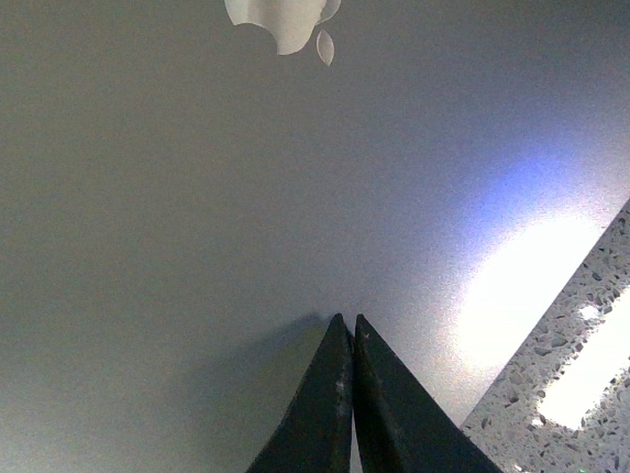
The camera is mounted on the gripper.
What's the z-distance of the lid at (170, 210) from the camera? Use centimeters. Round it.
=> 10 centimeters
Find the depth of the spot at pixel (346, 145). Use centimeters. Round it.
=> 11 centimeters
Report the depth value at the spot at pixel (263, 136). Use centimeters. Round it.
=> 10 centimeters
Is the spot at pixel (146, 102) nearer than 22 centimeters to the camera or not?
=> Yes
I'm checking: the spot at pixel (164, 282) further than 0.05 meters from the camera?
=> Yes
